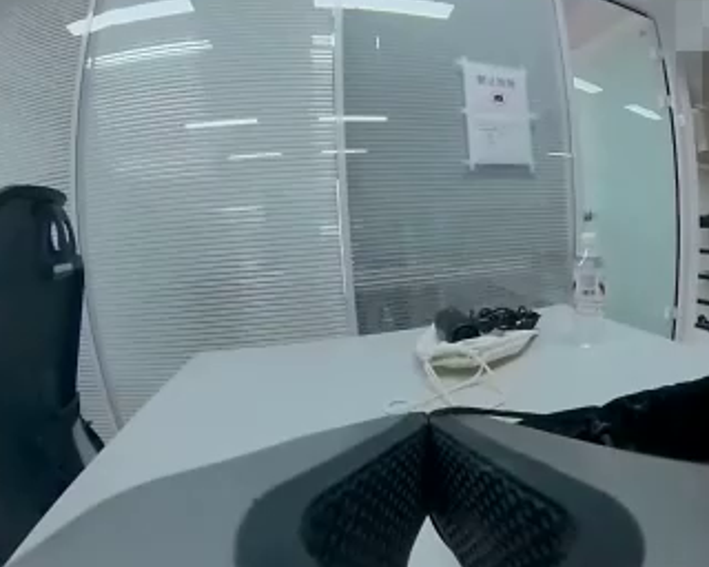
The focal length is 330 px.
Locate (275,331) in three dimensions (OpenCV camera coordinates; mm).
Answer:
(-311, 188, 1337)

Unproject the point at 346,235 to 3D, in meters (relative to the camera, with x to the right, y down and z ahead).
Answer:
(-0.033, -0.183, 1.292)

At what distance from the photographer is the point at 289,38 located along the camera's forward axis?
114.9 cm

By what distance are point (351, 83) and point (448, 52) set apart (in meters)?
0.460

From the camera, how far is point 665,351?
0.456m

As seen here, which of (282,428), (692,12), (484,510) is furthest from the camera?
(692,12)

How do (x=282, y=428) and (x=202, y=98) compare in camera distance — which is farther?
(x=202, y=98)

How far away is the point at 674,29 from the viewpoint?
47.42 inches

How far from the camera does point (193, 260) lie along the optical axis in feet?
4.167

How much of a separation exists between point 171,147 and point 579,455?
1.470m

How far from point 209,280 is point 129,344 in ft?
1.493

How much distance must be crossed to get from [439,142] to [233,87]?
849 mm

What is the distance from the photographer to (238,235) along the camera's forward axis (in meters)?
1.267

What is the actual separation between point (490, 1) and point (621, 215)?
1.428 metres

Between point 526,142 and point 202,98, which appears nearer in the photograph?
point 202,98

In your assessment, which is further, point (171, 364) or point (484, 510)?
point (171, 364)

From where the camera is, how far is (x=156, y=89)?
1.146 m

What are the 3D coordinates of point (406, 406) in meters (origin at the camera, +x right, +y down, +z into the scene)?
(0.073, 0.186, 0.486)

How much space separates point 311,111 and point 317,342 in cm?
88.8

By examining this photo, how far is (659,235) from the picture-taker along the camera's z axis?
5.090 feet

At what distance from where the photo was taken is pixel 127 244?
123.9 cm

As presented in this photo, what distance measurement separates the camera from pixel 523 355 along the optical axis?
1.920ft

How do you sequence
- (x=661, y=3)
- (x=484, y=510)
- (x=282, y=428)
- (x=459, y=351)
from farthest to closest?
(x=661, y=3) → (x=459, y=351) → (x=282, y=428) → (x=484, y=510)
